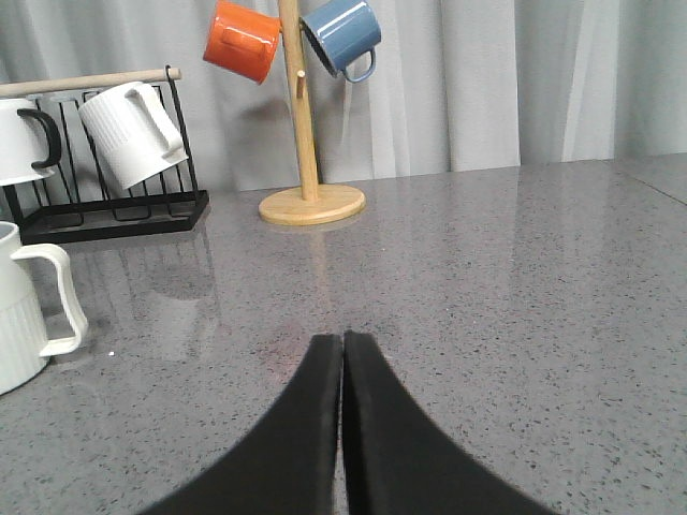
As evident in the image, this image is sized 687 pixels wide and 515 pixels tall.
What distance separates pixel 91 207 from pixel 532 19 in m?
0.638

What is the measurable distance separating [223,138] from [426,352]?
1.768 feet

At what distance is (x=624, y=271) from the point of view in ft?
1.406

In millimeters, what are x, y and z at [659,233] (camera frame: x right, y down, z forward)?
(296, -11, 495)

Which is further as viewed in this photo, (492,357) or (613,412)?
(492,357)

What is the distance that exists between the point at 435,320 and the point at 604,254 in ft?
0.611

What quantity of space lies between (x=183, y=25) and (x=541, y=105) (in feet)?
1.658

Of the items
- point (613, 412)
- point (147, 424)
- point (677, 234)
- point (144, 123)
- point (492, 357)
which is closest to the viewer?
point (613, 412)

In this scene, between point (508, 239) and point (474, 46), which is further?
point (474, 46)

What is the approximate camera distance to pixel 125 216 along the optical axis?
0.669 metres

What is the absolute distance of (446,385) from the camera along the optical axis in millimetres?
311

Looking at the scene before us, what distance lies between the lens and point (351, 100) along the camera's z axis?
0.739 meters

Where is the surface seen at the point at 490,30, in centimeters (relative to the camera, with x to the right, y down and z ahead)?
(19.8, -28.4, 70.4)

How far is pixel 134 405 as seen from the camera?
0.320 m

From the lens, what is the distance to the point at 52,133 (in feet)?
1.995

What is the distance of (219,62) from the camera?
60.3 centimetres

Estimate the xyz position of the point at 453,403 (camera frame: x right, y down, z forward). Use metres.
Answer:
(0.063, 0.088, 0.295)

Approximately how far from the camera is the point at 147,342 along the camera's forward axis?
387 millimetres

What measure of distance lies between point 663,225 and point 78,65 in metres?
0.755

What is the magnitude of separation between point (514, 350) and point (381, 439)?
29.0 centimetres

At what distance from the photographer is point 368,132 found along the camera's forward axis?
0.756m

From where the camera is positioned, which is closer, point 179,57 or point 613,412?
point 613,412

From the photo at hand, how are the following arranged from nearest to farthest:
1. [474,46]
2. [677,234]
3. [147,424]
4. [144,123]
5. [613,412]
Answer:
[613,412], [147,424], [677,234], [144,123], [474,46]
